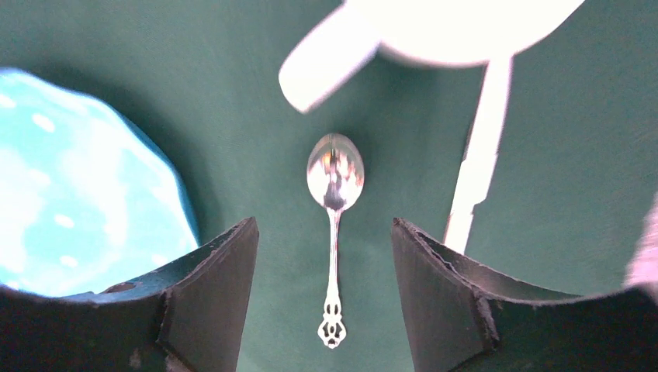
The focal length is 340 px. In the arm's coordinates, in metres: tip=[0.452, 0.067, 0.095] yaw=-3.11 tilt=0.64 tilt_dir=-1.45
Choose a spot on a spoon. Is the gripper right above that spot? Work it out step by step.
Spoon: at (334, 168)
Going straight down, the gripper lands at: (330, 193)
Offset right in the picture ≈ 0.003 m
Offset up in the picture ≈ 0.016 m
Picture right, in the arm's axes = (cos(yaw), sin(yaw)) = (cos(-3.11), sin(-3.11)) = (-1.000, -0.032)
Picture up, in the arm's axes = (-sin(yaw), cos(yaw)) = (0.032, -1.000)
Move = offset right × picture right + offset up × picture up = 0.003 × (-1.000, -0.032) + 0.016 × (0.032, -1.000) = (-0.002, -0.016) m
Target = tip + move = (0.452, 0.067) + (-0.002, -0.016) = (0.450, 0.051) m
Distance to move = √((-0.002)² + (-0.016)²) = 0.016 m
Lined up (within 0.02 m)? 0.016 < 0.02, so yes
